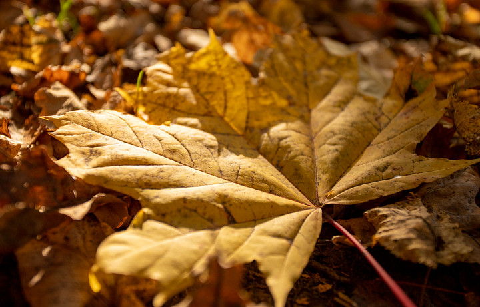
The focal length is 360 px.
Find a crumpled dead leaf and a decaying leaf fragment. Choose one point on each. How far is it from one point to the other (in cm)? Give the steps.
Crumpled dead leaf: at (101, 209), depth ≈ 14.8 cm
Decaying leaf fragment: at (57, 101), depth ≈ 18.6 cm
Gap across the image ≈ 6.3 cm
Depth gap = 18.6 - 14.8 = 3.8 cm
Straight-line distance = sqrt(gap across the image^2 + depth gap^2) = sqrt(6.3^2 + 3.8^2) = 7.4 cm
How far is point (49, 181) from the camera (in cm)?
13.9
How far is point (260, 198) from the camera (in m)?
0.142
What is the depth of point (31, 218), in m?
0.129
